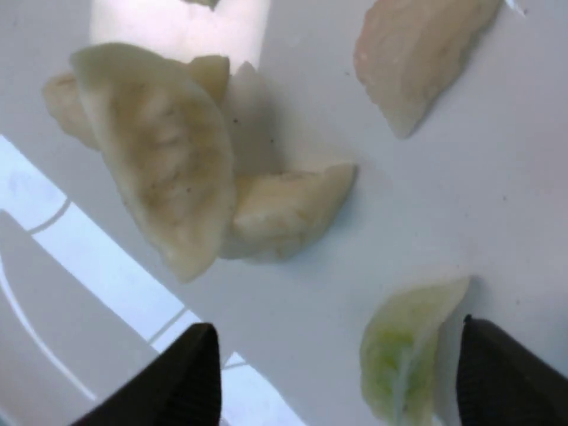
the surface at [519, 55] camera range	14.0 cm
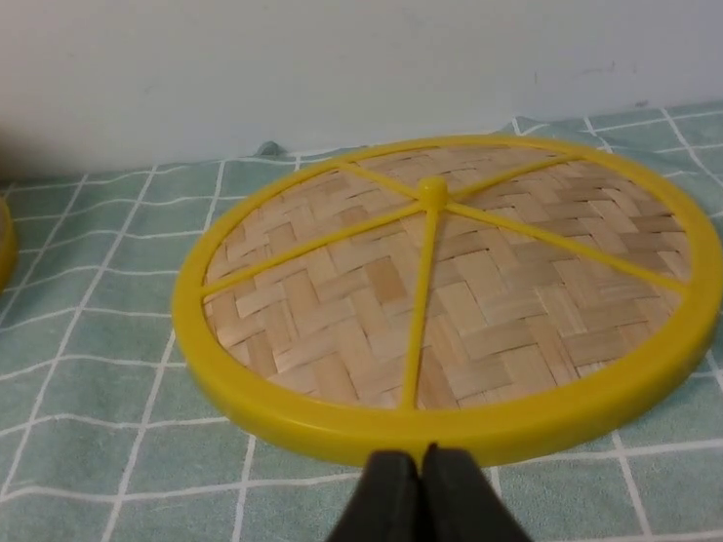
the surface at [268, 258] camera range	40.1 cm
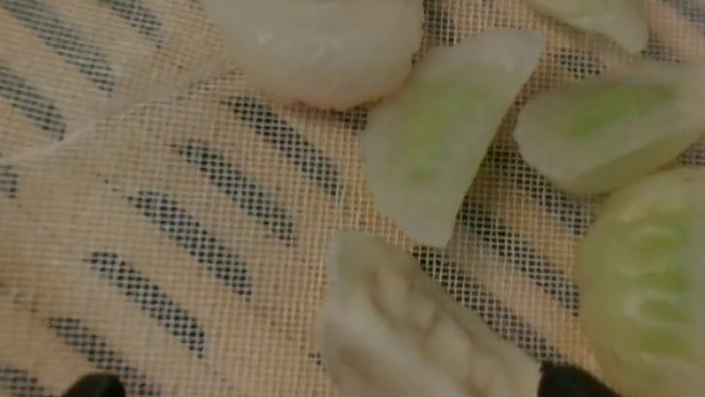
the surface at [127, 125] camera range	17.8 cm
